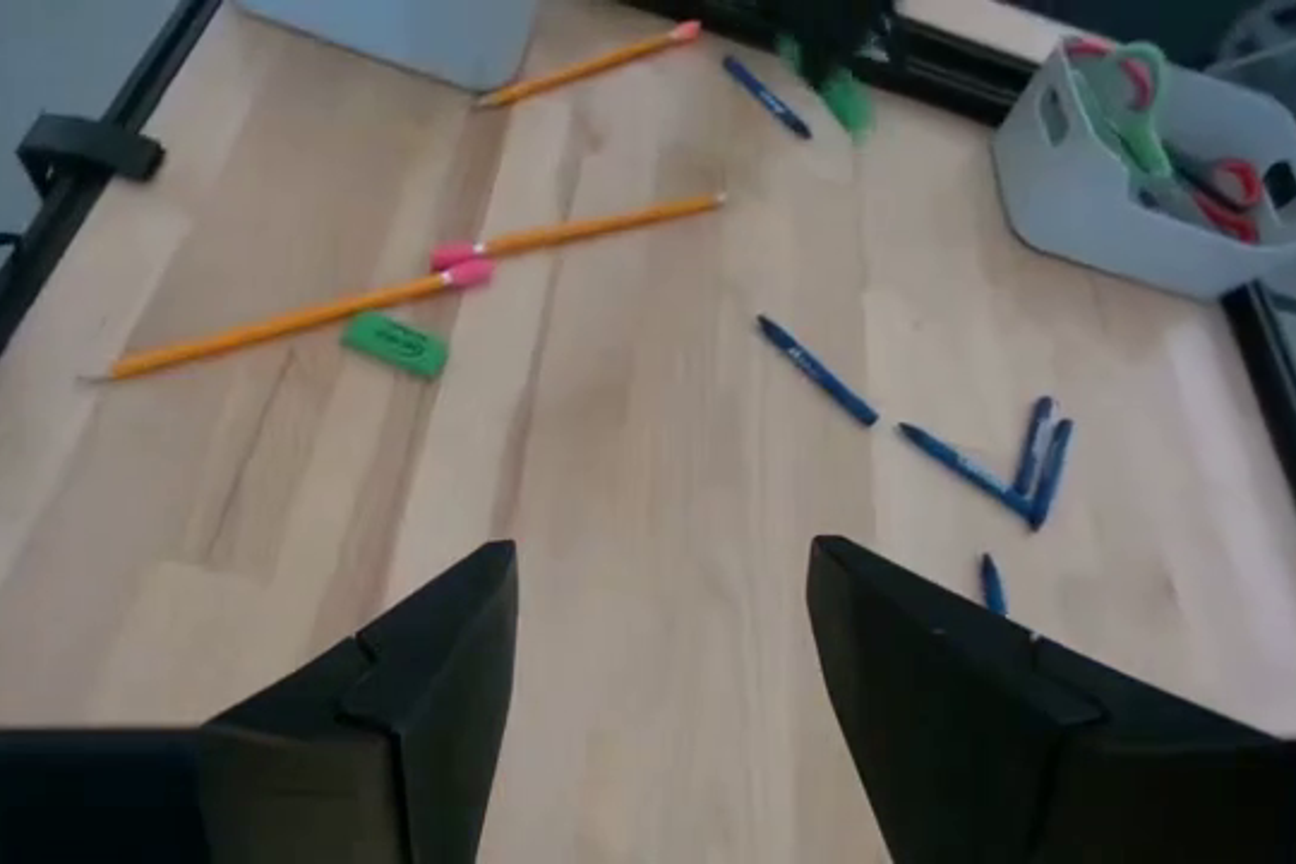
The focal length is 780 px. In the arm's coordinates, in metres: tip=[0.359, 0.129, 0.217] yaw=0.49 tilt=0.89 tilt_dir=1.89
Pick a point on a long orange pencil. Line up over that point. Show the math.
Long orange pencil: pixel (373, 301)
Where the gripper would land: (493, 761)
Error right in the image ≈ -0.072 m
Error up in the image ≈ 0.209 m
Image right, in the arm's axes = (cos(yaw), sin(yaw)) = (cos(0.49), sin(0.49)) = (0.882, 0.471)
Image up, in the arm's axes = (-sin(yaw), cos(yaw)) = (-0.471, 0.882)
Move = error right × image right + error up × image up = -0.072 × (0.882, 0.471) + 0.209 × (-0.471, 0.882) = (-0.162, 0.150) m
Target = tip + move = (0.359, 0.129) + (-0.162, 0.150) = (0.197, 0.279) m
Length of the move = √((-0.162)² + 0.150²) = 0.221 m
Already lined up (within 0.02 m)? 0.221 ≥ 0.02, so no
